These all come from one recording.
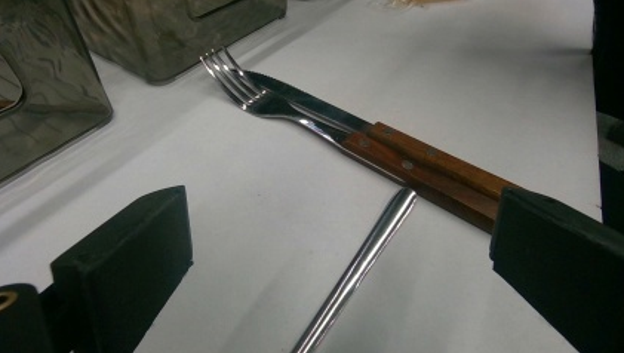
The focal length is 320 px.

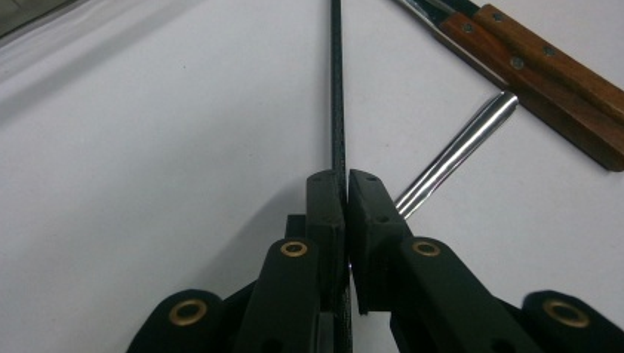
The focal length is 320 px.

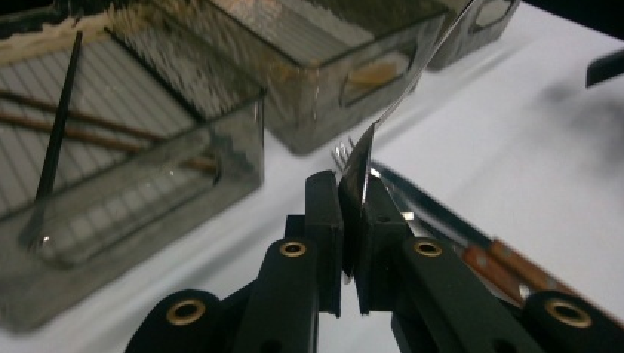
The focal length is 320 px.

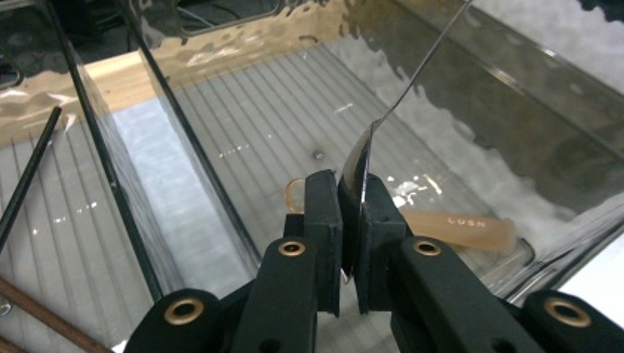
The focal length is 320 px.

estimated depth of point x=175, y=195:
7.7in.
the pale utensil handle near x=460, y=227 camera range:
6.9in.
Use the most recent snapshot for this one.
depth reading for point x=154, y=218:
7.3in.
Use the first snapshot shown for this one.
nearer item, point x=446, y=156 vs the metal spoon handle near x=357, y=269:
The metal spoon handle near x=357, y=269.
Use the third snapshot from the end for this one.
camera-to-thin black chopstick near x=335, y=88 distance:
5.2in.
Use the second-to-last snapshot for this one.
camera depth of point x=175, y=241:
7.3in.
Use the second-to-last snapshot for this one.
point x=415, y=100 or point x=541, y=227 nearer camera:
Point x=541, y=227.
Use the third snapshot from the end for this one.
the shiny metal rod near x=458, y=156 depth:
5.1in.
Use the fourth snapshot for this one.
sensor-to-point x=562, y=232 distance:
6.9in.
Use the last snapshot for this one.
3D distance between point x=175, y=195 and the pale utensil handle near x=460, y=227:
6.6in.
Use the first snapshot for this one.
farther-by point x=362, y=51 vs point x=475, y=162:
2.8in.
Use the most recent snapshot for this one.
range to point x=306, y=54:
11.2in.
